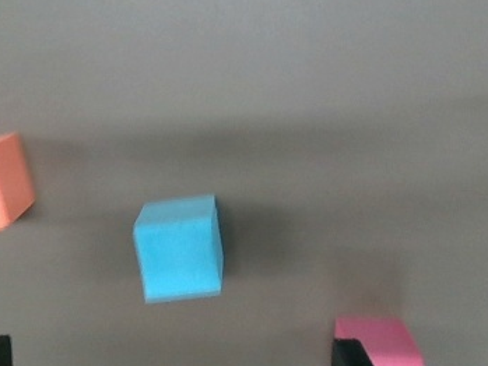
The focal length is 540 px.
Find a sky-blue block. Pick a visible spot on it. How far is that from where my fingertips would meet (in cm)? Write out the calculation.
Where the fingertips would meet: pixel (174, 350), depth ≈ 16.4 cm
Sky-blue block: pixel (174, 231), depth ≈ 39.8 cm
Ahead = object depth - fingertip depth = 39.8 - 16.4 = 23.4 cm
Right of the fingertips ≈ -1.5 cm
Down from the fingertips ≈ 0.0 cm
Straight-line distance = √(ahead² + right² + down²) = √(23.4² + (-1.5)² + 0.0²) = 23.4 cm
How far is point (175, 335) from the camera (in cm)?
48.9
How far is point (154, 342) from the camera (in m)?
0.491
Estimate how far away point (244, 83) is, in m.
0.437
